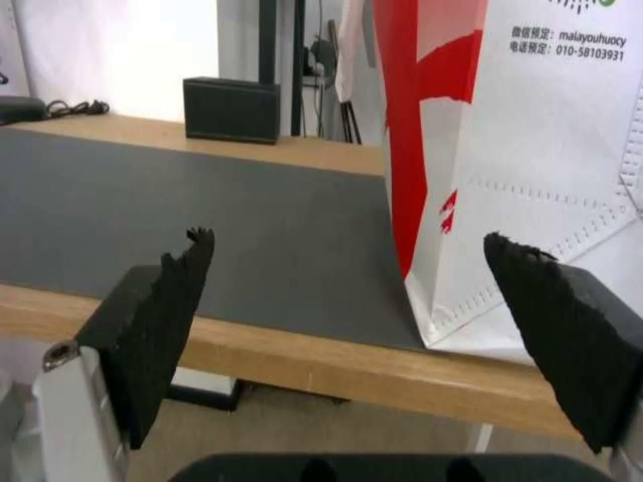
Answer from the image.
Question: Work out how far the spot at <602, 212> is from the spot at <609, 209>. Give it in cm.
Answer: 0.4 centimeters.

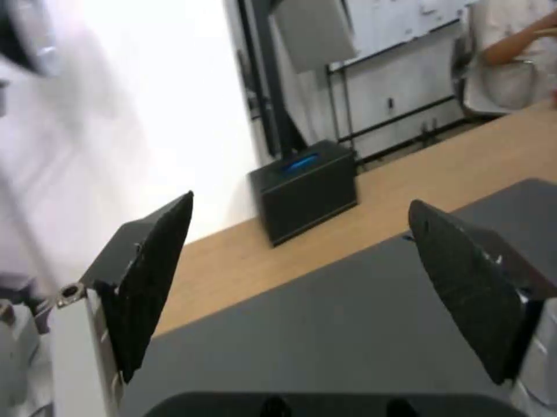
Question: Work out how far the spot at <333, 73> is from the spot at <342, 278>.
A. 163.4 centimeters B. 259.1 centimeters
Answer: B

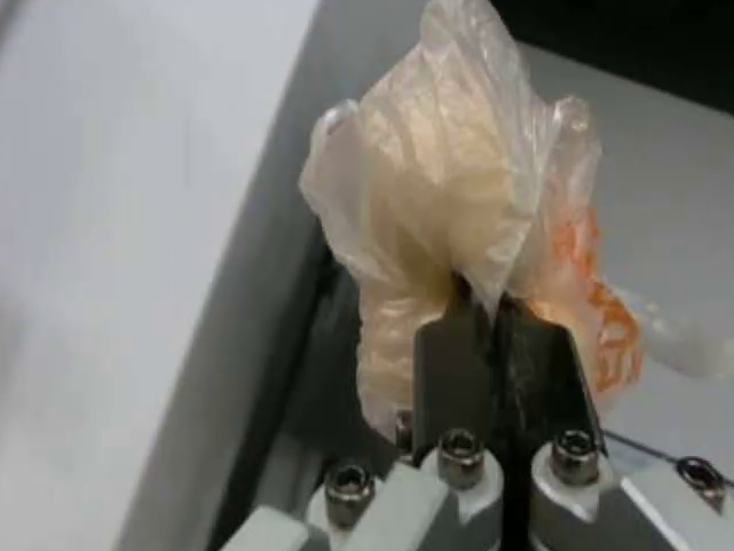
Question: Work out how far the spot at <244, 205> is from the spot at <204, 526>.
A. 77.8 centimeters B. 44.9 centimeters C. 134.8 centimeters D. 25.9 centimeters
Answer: B

